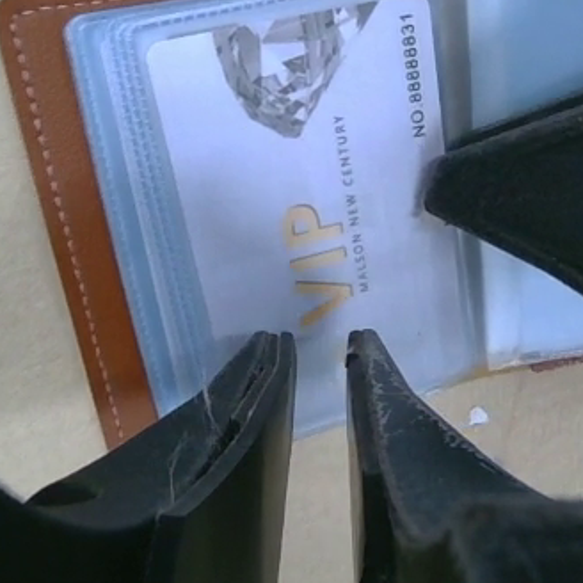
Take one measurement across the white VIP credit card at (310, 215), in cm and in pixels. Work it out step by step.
Actual size ≈ 4.7 cm
Edges: (190, 239), (418, 194)
Apparent size = √((418 − 190)² + (239 − 194)²) = 232 px
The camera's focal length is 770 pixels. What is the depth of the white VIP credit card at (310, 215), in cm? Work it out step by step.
Depth = focal length × actual size / apparent size = 770 × 4.7 / 232 = 15.6 cm
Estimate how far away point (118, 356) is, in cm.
15.8
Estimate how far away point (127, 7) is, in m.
0.139
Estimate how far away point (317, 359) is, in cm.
16.5
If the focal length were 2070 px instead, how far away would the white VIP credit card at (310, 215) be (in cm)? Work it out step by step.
Depth = focal length × actual size / apparent size = 2070 × 4.7 / 232 = 41.9 cm
